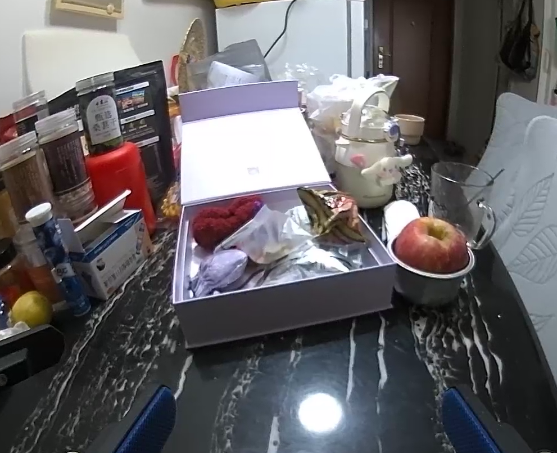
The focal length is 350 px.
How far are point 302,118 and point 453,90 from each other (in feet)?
11.808

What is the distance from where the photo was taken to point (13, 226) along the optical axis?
0.357 m

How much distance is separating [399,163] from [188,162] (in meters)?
0.334

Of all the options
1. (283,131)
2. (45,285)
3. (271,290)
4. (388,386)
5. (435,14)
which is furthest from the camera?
(435,14)

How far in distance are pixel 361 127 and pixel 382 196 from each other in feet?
0.384

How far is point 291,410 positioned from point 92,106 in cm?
45.6

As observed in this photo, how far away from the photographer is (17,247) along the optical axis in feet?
1.178

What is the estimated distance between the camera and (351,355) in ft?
0.988

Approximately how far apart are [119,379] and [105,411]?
0.039m

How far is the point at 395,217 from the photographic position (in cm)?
47.8

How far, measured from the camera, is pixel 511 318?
0.316 meters

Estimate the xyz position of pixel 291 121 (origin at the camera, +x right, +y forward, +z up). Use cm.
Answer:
(2.2, 61.7, 19.4)

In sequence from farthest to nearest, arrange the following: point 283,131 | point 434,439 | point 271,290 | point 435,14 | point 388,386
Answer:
1. point 435,14
2. point 283,131
3. point 271,290
4. point 388,386
5. point 434,439

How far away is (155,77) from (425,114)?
380.3cm

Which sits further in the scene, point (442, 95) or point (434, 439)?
point (442, 95)

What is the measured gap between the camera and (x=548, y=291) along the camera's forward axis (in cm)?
39.2

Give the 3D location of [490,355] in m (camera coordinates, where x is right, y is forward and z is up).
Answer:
(0.209, 0.277, -0.121)

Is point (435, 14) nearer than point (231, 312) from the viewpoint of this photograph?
No

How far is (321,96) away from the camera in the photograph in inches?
24.35

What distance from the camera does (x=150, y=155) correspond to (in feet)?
1.886

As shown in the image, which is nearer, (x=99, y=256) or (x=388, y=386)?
(x=388, y=386)

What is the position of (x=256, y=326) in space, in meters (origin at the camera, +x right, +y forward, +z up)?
(-0.023, 0.327, -0.097)

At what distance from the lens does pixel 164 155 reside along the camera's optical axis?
23.35 inches
